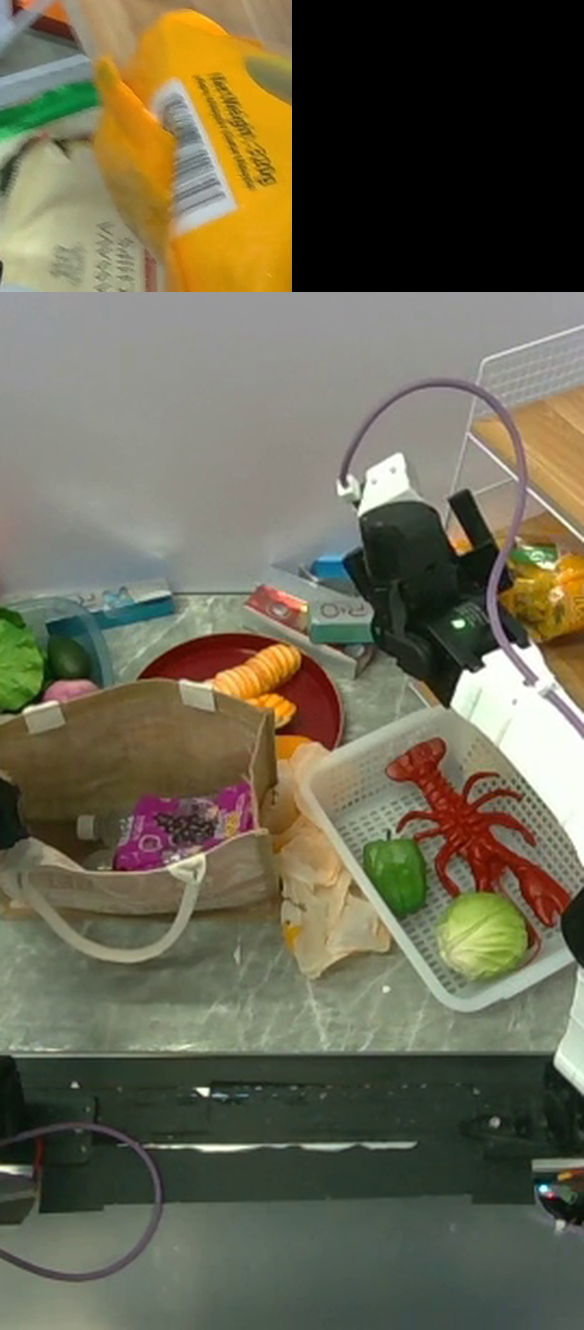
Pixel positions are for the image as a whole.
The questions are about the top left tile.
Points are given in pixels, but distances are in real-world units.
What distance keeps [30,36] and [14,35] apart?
1.11 inches

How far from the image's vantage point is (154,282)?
44.1cm

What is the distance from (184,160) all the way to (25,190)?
0.875 feet

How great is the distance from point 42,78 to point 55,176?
0.273ft

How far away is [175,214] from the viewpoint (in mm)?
163

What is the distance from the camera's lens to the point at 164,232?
17.3 centimetres

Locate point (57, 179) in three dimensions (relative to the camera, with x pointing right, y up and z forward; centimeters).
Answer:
(-6.1, -2.4, 42.0)

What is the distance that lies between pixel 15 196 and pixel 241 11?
0.209 m

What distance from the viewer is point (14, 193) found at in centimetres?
41.6

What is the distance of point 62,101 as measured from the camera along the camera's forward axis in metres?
0.456

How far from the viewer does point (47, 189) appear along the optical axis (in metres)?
0.419

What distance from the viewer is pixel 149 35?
0.201 m

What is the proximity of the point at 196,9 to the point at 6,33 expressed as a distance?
183mm

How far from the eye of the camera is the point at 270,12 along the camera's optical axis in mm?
310

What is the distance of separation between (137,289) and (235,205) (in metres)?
0.298

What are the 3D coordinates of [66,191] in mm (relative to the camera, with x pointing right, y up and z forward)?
(-56, -33, 426)

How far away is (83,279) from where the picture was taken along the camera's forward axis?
43.3cm

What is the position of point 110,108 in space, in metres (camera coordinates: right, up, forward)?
(-0.011, 0.012, 0.199)
